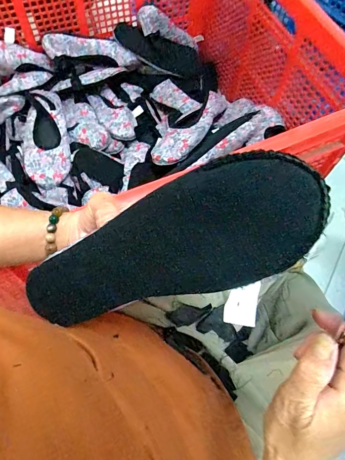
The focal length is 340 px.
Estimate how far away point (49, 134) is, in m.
0.80
